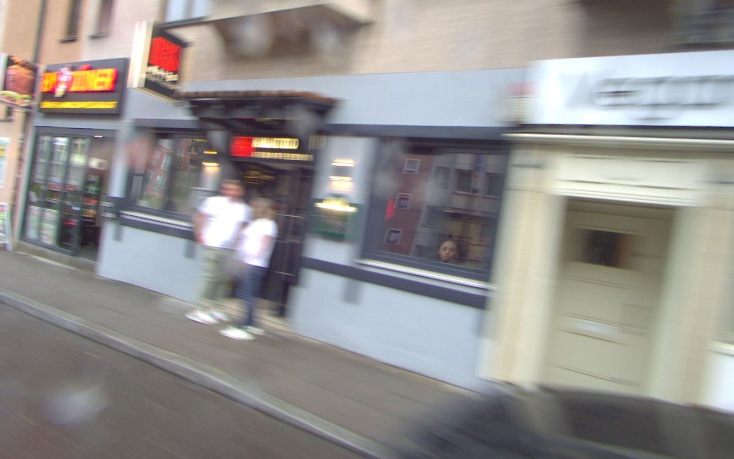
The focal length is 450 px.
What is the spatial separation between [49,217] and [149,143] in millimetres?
4533

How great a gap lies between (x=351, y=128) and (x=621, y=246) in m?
3.99

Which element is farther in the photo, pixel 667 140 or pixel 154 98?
pixel 154 98

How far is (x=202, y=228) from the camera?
5.90 meters

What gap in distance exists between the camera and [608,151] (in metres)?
4.45

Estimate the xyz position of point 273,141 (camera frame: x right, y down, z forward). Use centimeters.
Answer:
(-138, -124, 659)

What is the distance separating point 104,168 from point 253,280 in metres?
7.36

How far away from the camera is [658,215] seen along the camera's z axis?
16.4 ft

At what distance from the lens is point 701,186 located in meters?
4.06

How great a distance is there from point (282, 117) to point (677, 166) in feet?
13.5

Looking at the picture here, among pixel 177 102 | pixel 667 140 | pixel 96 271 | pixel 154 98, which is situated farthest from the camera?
pixel 96 271

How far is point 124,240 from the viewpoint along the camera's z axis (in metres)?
7.85

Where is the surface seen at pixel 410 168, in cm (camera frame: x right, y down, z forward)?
(104, -142, 1115)

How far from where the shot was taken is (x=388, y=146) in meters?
5.57

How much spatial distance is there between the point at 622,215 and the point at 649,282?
740 millimetres

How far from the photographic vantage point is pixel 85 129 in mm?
8782

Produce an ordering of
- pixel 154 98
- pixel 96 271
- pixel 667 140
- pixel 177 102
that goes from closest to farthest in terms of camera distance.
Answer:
pixel 667 140, pixel 177 102, pixel 154 98, pixel 96 271

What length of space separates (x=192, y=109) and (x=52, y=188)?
5626mm

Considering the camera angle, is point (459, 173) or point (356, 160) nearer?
point (356, 160)

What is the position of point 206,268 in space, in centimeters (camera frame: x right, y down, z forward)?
(-211, 49, 582)

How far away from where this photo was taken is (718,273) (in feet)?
13.0

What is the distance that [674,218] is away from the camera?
4.94 meters

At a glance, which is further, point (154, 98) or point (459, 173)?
point (459, 173)
